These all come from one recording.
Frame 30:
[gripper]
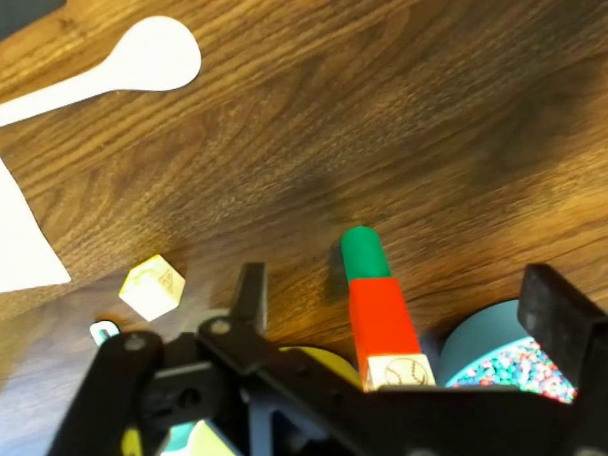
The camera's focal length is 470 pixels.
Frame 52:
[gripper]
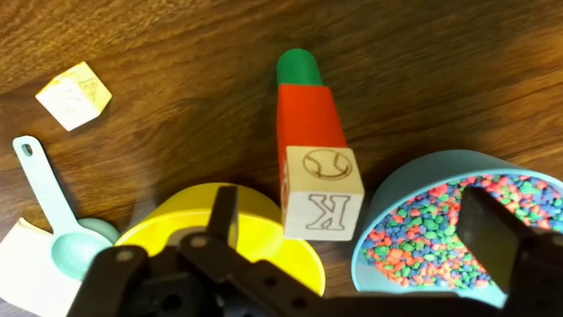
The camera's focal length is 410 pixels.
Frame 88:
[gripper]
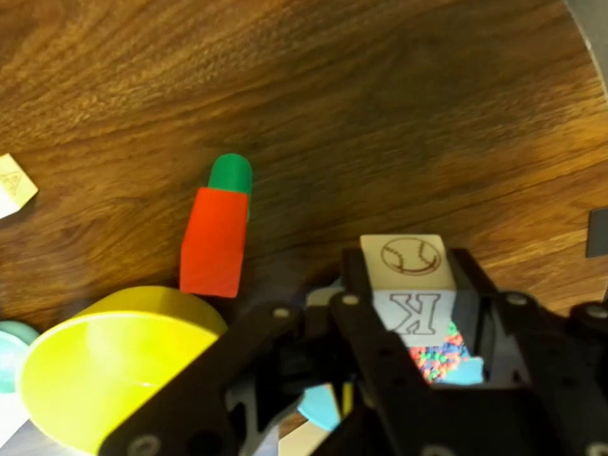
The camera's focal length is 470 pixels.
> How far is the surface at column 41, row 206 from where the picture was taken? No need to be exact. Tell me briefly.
About 34 cm from the camera.
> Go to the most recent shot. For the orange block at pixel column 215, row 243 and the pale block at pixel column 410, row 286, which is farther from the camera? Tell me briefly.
Looks like the orange block.
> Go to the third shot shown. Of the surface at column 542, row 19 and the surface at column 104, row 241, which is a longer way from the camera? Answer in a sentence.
The surface at column 104, row 241, it's more distant.
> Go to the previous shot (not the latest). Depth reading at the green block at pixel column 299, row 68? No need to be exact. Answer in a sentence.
It's 26 cm away.
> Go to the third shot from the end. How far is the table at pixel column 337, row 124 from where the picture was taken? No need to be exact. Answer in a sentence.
It's 30 cm away.
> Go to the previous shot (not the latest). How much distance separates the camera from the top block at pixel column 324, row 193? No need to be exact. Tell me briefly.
Close to 16 cm.
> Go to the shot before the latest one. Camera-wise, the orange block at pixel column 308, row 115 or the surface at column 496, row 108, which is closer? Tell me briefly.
Going with the orange block at pixel column 308, row 115.
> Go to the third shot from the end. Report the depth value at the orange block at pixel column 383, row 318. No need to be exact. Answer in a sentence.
That's 26 cm.
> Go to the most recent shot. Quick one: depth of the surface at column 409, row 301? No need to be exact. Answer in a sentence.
The surface at column 409, row 301 sits about 15 cm away.
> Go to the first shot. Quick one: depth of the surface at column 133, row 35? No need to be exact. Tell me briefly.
Somewhere near 25 cm.
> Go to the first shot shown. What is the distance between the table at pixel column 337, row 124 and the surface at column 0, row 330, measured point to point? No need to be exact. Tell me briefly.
Just about 32 cm.
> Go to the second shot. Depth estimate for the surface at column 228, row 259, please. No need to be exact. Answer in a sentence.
Its depth is about 10 cm.
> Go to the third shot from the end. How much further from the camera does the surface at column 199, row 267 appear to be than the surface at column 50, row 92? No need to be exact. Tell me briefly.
Just about 9 cm.
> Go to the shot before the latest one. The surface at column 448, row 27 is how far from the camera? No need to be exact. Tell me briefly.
28 cm, roughly.
